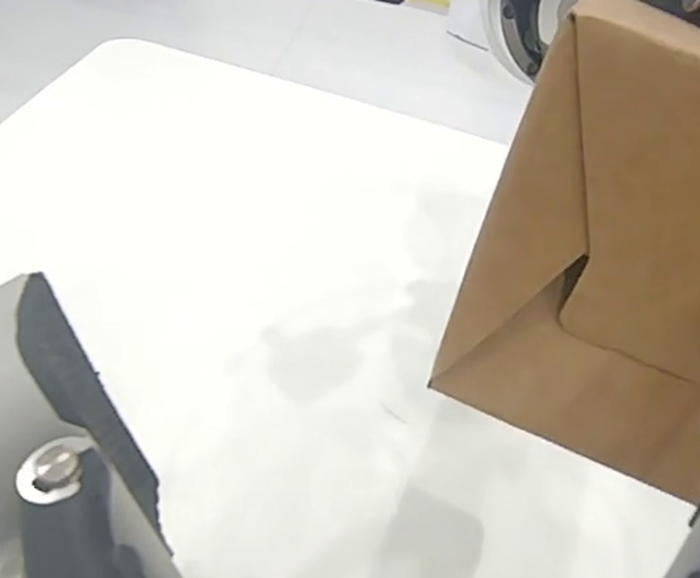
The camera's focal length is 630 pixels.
**Estimate the distance from the camera to the spot at (45, 255). (in centimetres) Tell me briefly.**
Roughly 37.0 cm from the viewpoint.

**So how far away from us is the spot at (481, 335) in this picture, in centimetres? Tell me briefly.**
Looks like 13.1 cm.

**Tell me the distance from the camera to the spot at (517, 544). (in centimetres) Tell me briefly.**
Approximately 29.0 cm.

**ok so the spot at (231, 374) and the spot at (487, 543), which one is further away from the camera in this shot
Answer in a sentence.**
That's the spot at (231, 374).

